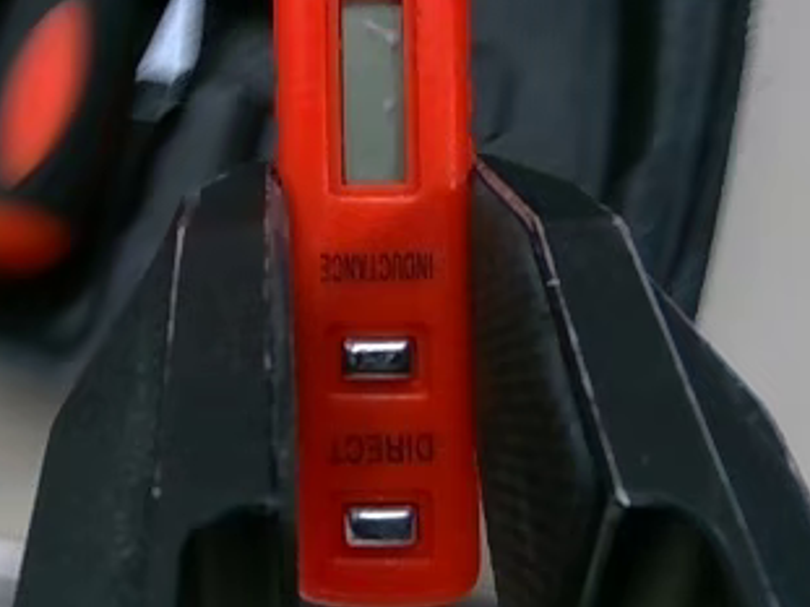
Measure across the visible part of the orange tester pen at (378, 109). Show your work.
Real size: about 1.7 cm
Edges: (276, 112), (468, 108)
Apparent size = sqrt((468 - 276)^2 + (112 - 108)^2) = 192 px
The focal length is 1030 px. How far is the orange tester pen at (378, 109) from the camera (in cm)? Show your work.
Depth = focal length * real size / apparent size = 1030 * 1.7 / 192 = 9.1 cm
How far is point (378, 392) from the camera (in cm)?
8.7
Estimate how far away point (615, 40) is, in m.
0.208
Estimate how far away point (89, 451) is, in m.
0.062
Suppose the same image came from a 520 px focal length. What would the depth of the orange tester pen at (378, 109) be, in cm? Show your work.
Depth = focal length * real size / apparent size = 520 * 1.7 / 192 = 4.6 cm
